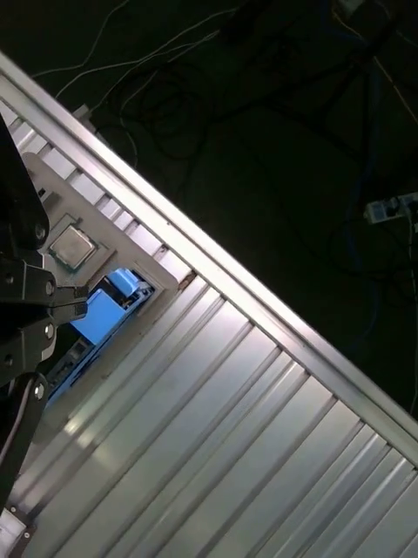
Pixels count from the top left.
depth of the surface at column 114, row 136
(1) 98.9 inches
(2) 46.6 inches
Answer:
(2)
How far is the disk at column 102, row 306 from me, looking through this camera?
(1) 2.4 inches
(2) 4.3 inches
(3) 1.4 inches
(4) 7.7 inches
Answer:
(4)
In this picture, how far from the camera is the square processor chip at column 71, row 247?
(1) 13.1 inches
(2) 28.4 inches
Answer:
(1)
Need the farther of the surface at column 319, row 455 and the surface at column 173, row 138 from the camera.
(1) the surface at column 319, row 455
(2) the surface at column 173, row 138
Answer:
(2)
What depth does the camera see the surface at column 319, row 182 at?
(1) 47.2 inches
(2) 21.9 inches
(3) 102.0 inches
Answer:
(1)
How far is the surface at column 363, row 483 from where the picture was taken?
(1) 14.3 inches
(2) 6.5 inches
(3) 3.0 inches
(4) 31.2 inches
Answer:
(1)
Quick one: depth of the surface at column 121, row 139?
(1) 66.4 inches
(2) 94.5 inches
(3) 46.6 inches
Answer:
(3)
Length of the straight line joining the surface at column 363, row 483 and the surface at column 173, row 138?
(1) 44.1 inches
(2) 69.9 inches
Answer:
(1)
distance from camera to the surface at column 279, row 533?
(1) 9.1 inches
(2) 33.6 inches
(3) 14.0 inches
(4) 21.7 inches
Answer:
(3)
